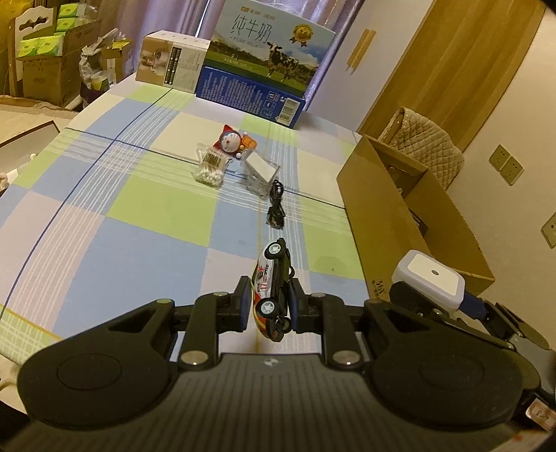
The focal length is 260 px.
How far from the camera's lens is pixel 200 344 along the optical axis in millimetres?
66

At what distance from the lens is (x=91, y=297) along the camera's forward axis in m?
0.222

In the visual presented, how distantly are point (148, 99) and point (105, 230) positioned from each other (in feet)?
1.304

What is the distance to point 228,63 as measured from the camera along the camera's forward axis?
1.827 ft

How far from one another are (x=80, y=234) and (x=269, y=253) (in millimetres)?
261

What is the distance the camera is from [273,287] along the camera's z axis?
14.1cm

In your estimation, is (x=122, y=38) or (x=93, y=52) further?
(x=122, y=38)

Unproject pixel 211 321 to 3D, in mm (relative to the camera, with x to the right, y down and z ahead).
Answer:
(-20, 34, 81)

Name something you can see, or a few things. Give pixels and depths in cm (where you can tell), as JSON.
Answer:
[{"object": "checkered table", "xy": [146, 209], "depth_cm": 33.4}, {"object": "clear case", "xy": [262, 170]}, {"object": "black cable", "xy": [276, 209]}, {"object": "toy car", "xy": [273, 289], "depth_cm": 14.0}]

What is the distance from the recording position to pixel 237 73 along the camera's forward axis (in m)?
0.575

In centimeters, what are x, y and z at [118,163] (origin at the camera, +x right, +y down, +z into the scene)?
(-25.3, -9.5, 36.9)

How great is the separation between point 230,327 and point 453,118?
111.7cm

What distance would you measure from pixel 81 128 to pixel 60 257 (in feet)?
0.982

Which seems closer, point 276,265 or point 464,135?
point 276,265

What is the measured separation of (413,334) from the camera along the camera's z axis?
0.065 meters

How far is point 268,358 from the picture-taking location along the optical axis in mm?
61

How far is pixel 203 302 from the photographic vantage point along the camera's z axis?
9.6 centimetres

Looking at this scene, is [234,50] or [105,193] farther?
[234,50]
